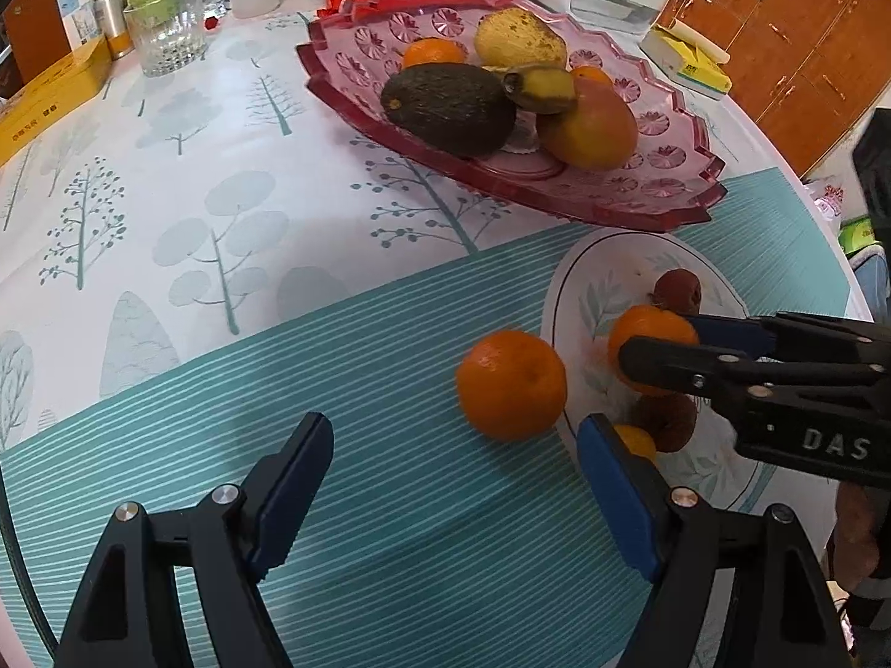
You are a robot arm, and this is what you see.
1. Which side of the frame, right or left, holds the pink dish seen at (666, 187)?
Right.
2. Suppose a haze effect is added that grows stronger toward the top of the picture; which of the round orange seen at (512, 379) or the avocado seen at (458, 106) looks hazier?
The avocado.
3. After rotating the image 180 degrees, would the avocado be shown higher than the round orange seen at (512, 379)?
No.
